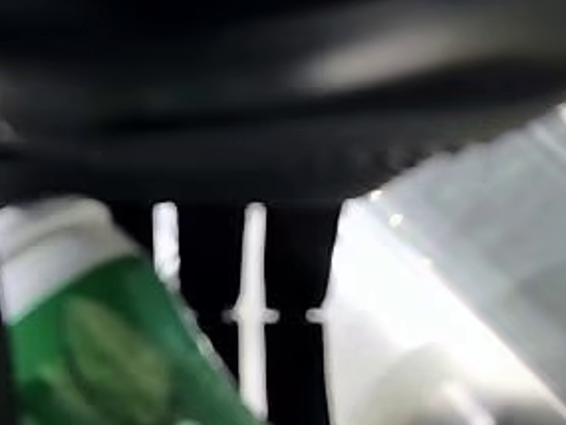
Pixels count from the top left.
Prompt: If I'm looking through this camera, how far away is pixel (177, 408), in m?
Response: 0.083 metres

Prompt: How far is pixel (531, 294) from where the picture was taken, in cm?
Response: 18.0 centimetres

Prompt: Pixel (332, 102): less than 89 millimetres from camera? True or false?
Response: True

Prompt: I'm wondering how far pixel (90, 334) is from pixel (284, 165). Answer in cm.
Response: 3.7 centimetres

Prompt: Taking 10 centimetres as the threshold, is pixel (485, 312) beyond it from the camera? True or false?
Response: True

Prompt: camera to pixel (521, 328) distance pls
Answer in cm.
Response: 17.4 centimetres

